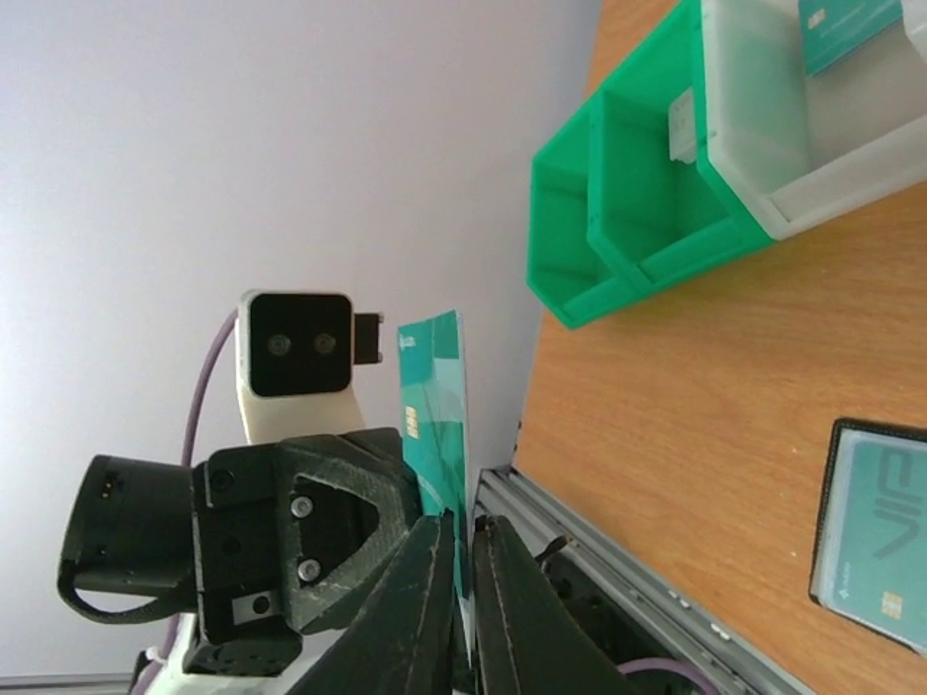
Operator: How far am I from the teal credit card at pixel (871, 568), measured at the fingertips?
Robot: Looks like 11.3 inches.
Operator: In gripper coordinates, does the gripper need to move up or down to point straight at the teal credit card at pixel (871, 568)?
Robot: It's down in the gripper's frame.
